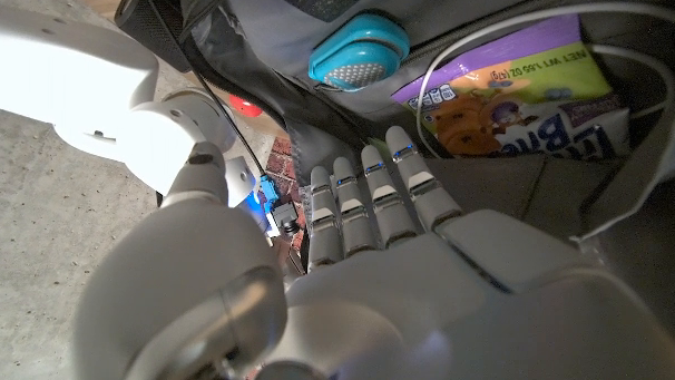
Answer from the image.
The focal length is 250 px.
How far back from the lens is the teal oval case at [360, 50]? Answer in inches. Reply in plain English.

Estimated at 6.9 inches.

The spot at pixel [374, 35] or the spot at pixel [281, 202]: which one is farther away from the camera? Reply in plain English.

The spot at pixel [281, 202] lies farther out.

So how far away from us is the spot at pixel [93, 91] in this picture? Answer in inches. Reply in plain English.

I'd say 7.1 inches.

